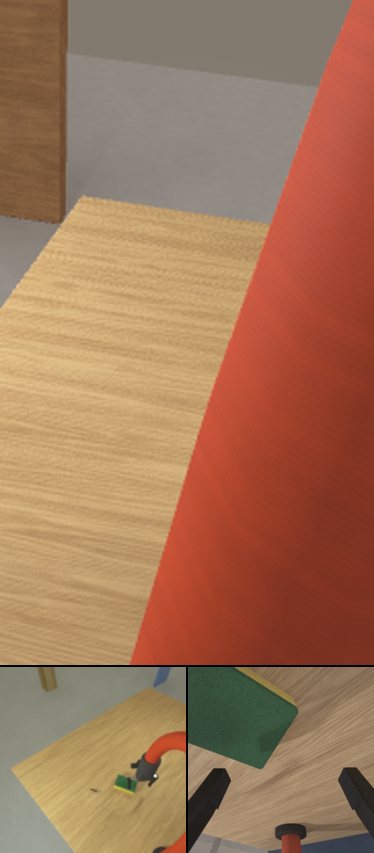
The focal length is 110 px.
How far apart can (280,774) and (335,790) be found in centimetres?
10.8

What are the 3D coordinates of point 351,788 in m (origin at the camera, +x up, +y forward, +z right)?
(-0.019, 0.075, 0.047)

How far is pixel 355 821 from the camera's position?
294mm

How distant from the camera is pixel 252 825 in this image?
1.006 feet

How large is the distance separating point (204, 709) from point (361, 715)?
0.139 metres

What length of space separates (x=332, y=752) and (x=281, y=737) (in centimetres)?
8.5

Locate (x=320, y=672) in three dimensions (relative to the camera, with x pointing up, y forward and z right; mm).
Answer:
(71, 91, 32)

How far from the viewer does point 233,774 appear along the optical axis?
170 millimetres

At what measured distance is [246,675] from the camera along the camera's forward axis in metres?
0.066

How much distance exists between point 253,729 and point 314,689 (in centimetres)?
6.5

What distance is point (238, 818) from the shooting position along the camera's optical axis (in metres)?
0.279

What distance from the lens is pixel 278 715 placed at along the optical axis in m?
0.079

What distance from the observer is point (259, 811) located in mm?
252

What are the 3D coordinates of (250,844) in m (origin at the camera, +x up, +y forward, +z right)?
(-0.330, 0.436, -0.120)

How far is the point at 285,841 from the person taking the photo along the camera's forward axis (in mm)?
288

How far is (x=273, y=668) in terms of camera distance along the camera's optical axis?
89 mm

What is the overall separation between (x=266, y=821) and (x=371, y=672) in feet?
1.067
